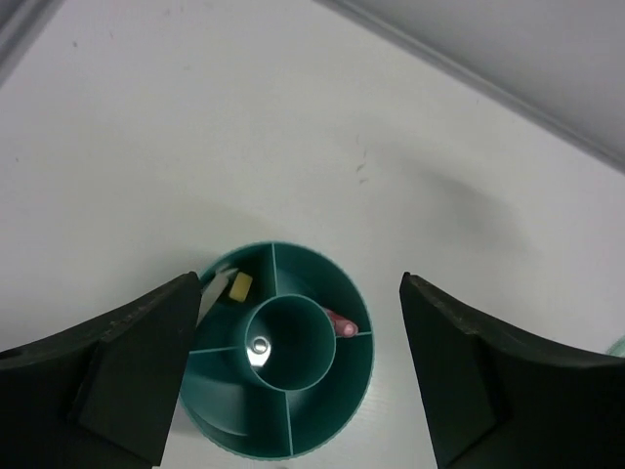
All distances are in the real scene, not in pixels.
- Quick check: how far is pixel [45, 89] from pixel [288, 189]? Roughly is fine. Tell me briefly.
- About 25 cm, straight-line.
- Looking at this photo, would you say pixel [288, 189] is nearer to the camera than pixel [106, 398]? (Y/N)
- N
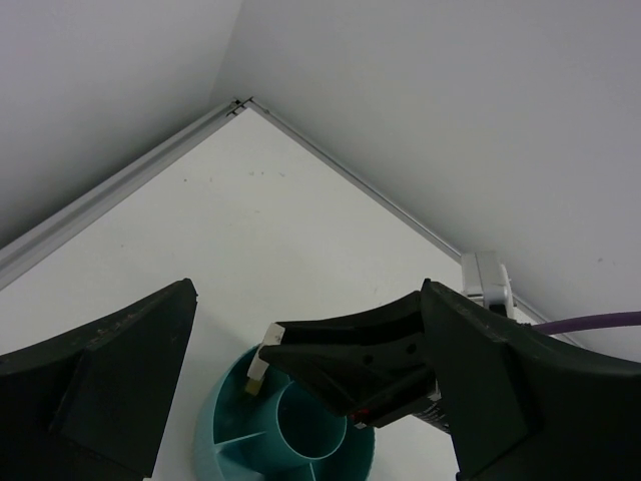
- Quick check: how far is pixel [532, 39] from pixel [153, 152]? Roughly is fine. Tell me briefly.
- About 56 cm, straight-line.
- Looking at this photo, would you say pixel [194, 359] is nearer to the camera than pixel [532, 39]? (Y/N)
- Y
